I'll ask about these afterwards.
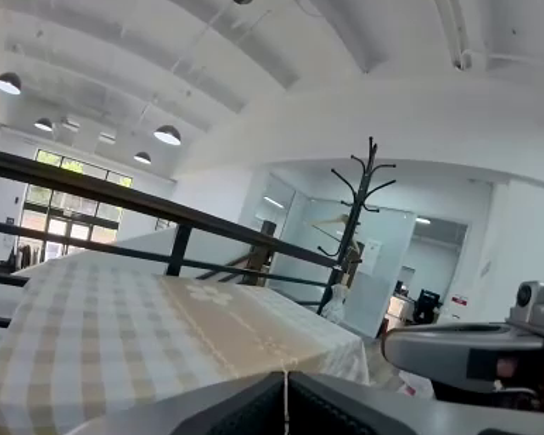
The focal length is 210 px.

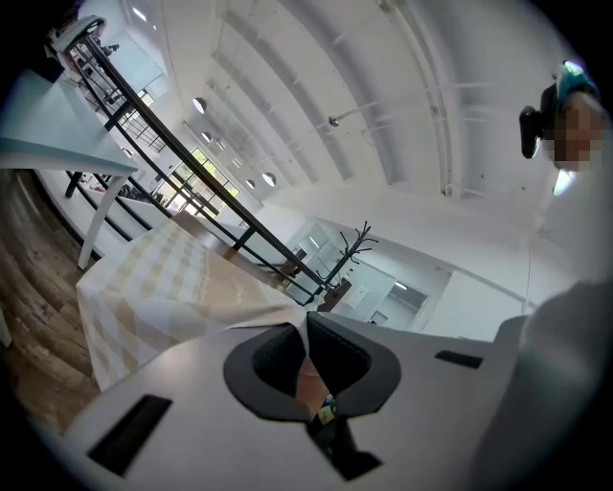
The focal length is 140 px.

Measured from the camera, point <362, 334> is 6.9 centimetres away.
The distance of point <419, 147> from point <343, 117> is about 168.2 centimetres.
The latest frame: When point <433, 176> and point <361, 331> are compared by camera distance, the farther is point <433, 176>.
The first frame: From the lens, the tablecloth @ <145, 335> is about 33.9 centimetres away.
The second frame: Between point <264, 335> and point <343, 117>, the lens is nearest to point <264, 335>.
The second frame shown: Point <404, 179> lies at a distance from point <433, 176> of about 60.1 centimetres.
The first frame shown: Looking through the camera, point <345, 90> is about 290.5 centimetres away.
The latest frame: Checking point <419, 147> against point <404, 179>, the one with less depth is point <419, 147>.
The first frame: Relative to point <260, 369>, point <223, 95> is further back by 386.9 centimetres.
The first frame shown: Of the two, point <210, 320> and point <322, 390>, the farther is point <210, 320>.
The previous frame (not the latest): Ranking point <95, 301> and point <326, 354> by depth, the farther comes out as point <326, 354>.
